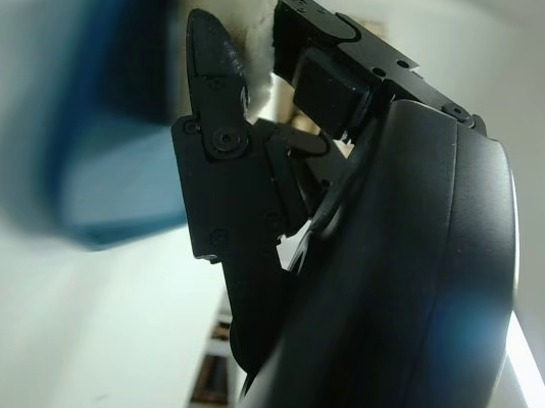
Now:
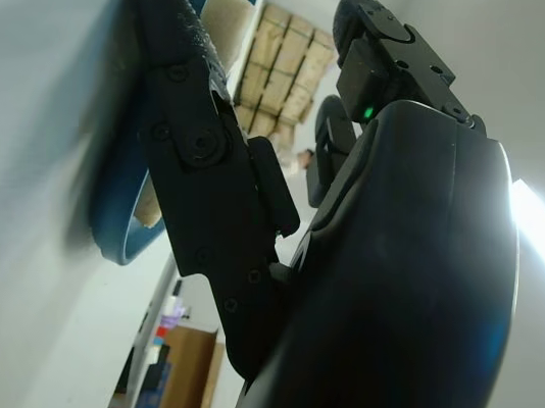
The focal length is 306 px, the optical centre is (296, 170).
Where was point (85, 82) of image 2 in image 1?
[3, 69]
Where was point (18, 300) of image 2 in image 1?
out of view
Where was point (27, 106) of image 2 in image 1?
out of view
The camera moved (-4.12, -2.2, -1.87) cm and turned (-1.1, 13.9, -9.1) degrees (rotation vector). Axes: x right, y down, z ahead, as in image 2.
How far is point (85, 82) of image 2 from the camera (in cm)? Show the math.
In image 1: (3, 69)
Lens distortion: too large to triangulate
Depth ≈ 8.3 cm
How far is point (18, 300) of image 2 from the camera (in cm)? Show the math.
In image 1: out of view, so can't triangulate
Depth ≈ 8.8 cm
